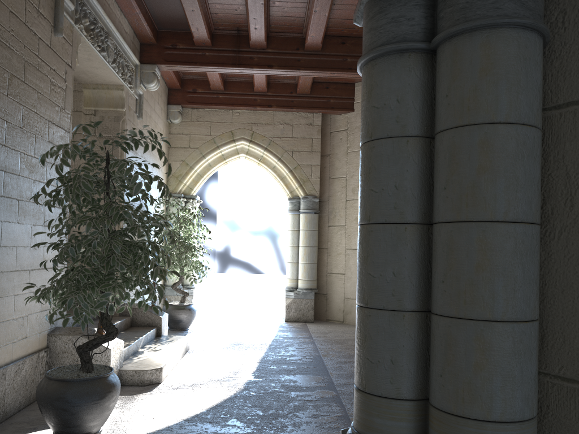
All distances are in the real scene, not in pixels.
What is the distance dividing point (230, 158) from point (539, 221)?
6203 millimetres

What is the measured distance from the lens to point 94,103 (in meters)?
4.86

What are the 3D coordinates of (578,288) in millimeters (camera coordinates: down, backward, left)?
(117, -1214, -700)

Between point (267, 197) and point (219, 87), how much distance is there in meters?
2.57

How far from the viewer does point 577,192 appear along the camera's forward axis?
122cm

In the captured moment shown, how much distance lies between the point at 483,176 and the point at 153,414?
96.3 inches

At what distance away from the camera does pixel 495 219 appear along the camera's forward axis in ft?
3.84

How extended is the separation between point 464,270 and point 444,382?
0.92 ft

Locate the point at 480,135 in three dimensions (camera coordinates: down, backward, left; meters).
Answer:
(-0.25, -1.19, -0.45)

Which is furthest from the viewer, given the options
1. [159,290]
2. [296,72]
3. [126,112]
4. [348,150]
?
[348,150]

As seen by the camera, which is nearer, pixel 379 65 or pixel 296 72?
pixel 379 65

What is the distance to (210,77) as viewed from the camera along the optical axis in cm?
633

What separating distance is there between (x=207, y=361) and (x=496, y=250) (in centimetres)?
356

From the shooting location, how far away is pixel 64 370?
103 inches

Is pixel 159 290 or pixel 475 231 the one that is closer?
pixel 475 231

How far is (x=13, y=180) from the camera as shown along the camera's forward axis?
111 inches

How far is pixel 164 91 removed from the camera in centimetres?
660

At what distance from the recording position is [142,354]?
402 centimetres

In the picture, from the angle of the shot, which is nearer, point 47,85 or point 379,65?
point 379,65

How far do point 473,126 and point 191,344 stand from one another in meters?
4.36

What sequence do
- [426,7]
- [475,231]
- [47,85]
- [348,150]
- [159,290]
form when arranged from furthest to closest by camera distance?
[348,150]
[47,85]
[159,290]
[426,7]
[475,231]

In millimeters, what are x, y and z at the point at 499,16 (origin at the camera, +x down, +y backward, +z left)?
(-521, -1166, -489)

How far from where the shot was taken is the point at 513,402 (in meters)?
1.16
